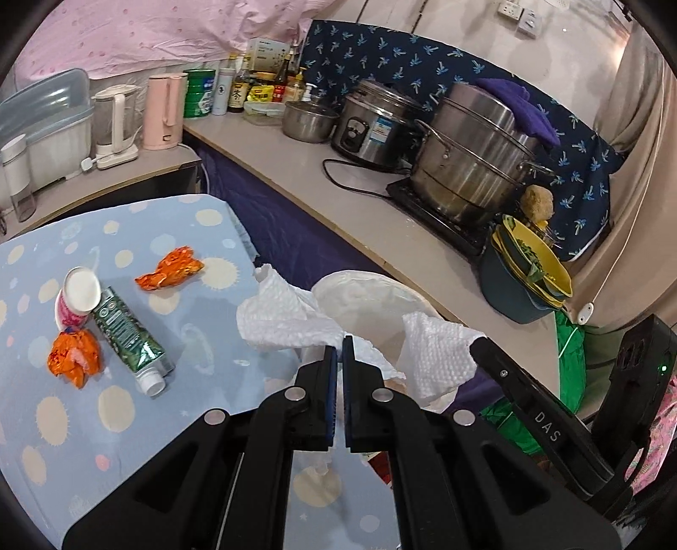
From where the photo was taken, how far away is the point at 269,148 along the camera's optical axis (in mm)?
652

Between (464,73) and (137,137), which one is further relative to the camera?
(464,73)

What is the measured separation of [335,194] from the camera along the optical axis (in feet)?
1.866

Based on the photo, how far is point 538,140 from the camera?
0.398 meters

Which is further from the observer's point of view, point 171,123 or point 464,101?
point 171,123

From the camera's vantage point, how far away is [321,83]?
96.9 cm

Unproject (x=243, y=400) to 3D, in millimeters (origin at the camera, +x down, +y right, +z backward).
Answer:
(140, -106, -254)

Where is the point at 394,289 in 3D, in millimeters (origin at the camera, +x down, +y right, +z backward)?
(25, 97, -444)

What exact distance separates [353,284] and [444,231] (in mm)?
286

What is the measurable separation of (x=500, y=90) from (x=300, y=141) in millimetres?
607

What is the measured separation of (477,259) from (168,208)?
70.4cm

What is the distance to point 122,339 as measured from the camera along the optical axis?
0.193 metres

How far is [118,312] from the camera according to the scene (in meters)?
0.208

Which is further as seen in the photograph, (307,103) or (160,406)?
(307,103)

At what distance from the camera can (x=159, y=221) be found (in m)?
0.372

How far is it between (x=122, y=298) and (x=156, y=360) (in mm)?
136

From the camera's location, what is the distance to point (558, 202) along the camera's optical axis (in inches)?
23.01

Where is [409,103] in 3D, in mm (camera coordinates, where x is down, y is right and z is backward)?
(-498, 204, -620)

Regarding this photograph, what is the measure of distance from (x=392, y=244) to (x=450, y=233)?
0.555 ft

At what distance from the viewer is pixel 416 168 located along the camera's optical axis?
58.6 cm

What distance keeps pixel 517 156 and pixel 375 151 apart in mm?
419

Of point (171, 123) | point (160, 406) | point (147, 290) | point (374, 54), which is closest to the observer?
point (160, 406)

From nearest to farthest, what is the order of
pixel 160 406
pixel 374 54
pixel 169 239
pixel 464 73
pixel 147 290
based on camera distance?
pixel 160 406
pixel 147 290
pixel 169 239
pixel 464 73
pixel 374 54
